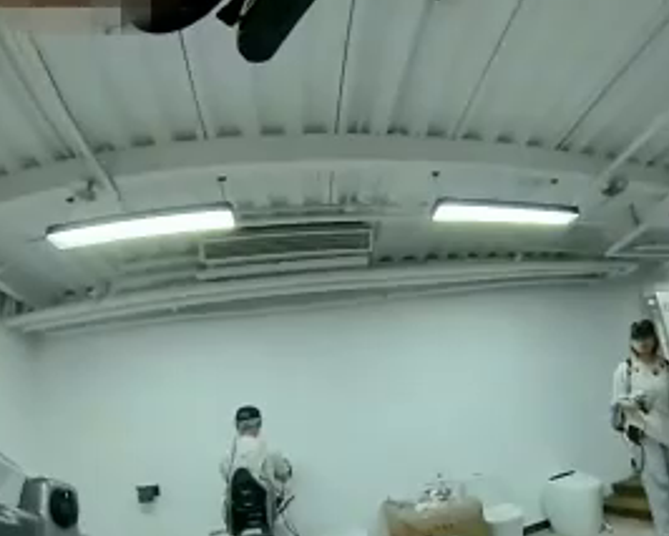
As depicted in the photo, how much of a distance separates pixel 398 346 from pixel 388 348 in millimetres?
91

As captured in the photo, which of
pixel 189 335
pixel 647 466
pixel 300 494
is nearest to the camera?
pixel 647 466

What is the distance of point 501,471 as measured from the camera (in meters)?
2.646

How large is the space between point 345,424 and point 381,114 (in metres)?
2.248

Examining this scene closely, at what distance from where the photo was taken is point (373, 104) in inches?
90.44

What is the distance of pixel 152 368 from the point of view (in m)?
3.155

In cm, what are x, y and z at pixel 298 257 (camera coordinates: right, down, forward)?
(-29.1, -8.2, 313.8)

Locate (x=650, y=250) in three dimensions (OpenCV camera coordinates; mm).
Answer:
(3361, -371, 3311)

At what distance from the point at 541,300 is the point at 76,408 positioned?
441.1 cm

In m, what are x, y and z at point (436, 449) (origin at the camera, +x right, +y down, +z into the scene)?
(0.792, 1.457, 2.758)

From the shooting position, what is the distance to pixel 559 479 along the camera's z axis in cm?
252.7

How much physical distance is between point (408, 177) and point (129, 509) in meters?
3.373

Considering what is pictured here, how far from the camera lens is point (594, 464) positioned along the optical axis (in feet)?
8.614

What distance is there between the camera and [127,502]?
8.750 ft

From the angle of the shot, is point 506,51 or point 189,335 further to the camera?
point 189,335

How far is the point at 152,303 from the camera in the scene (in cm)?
319.1

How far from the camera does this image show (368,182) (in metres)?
2.772

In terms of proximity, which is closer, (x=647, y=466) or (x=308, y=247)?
(x=647, y=466)

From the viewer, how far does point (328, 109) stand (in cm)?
233.2

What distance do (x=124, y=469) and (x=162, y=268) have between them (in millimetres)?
1685

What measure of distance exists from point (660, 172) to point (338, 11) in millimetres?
2752

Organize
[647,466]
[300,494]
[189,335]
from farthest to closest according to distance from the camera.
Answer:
[189,335]
[300,494]
[647,466]

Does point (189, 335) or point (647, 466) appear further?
point (189, 335)
